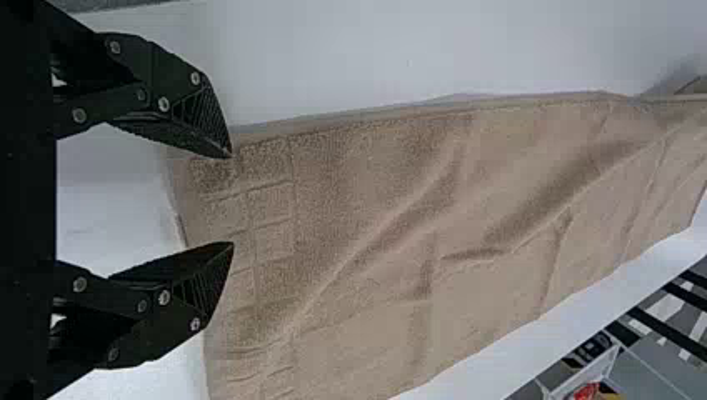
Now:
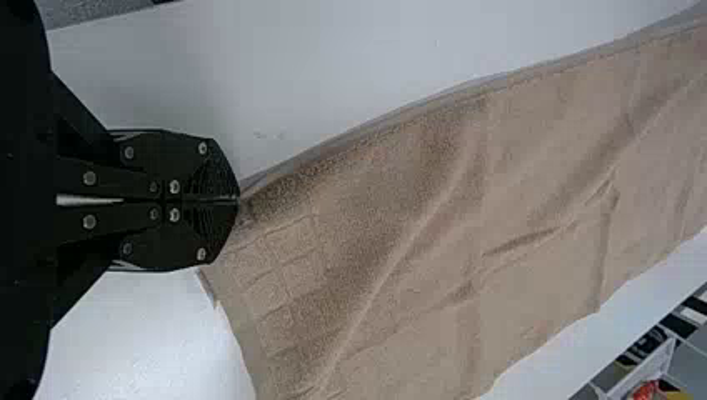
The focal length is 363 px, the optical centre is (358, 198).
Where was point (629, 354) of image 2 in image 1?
[576, 356]
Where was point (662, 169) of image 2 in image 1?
[614, 194]
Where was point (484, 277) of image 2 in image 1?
[437, 281]
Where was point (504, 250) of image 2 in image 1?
[458, 258]
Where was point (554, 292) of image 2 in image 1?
[503, 299]
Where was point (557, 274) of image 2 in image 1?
[507, 282]
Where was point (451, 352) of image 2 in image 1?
[400, 347]
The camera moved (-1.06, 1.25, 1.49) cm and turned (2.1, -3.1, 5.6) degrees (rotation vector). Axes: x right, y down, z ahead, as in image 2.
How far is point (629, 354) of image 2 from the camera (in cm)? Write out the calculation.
Same point in image 1: (576, 356)
Lens distortion: small
With the camera's turn undone = (576, 356) rotated by (-2.1, 3.1, -5.6) degrees = (624, 354)
Shift in x = 624 − 629 = -5 px, too small to triangulate
Depth ≈ 211.5 cm
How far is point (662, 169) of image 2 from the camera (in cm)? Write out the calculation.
Same point in image 1: (614, 194)
Lens distortion: small
With the camera's turn undone = (614, 194) rotated by (-2.1, 3.1, -5.6) degrees = (643, 180)
Shift in x = 643 − 662 = -19 px
Pixels from centre = 643 − 358 = 285 px
Depth = (focal length × move right − pixels from centre × move ahead) ÷ shift = (363 × (-1.06) − 285 × 1.49) ÷ (-19) = (-384.78 − 424.65) ÷ (-19) = -809.43 ÷ (-19) = 42.6 cm
